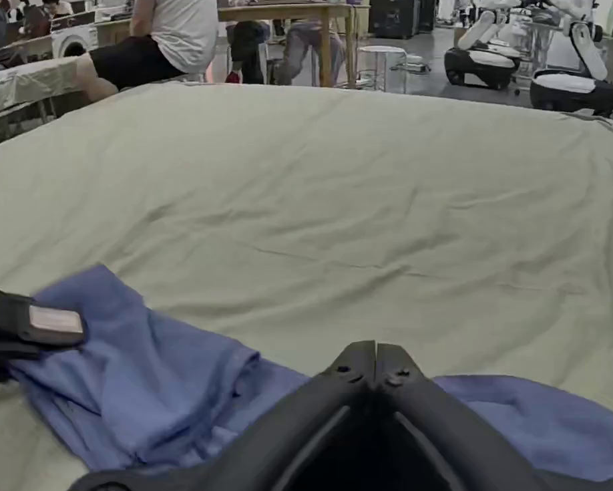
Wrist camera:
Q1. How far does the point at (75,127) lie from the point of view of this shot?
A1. 90.9 cm

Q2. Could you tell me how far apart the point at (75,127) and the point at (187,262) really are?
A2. 78.2 cm

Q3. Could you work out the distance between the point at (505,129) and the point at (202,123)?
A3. 70.8 cm

